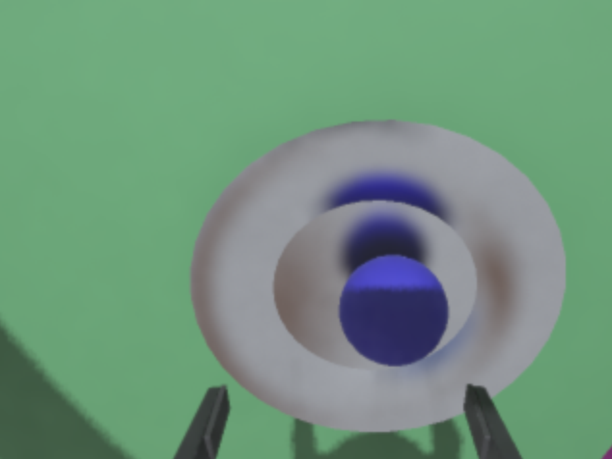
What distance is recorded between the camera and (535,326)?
238 millimetres

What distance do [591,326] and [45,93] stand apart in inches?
12.67

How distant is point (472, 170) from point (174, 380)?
230 mm

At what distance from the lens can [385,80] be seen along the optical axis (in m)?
0.200

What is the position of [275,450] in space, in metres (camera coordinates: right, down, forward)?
(-0.021, 0.162, 0.322)

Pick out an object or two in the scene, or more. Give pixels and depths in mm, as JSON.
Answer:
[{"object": "ball", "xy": [392, 311], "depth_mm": 192}, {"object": "plate", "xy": [354, 216], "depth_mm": 228}]

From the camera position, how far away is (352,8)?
0.189m

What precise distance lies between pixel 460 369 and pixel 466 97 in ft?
0.527

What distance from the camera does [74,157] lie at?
0.761 ft

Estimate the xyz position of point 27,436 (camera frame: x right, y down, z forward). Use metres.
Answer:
(-0.200, 0.151, 0.334)

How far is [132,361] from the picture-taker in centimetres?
29.3

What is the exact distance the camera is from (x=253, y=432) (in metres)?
0.315

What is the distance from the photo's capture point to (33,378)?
0.307 m

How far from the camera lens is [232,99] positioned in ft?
0.693
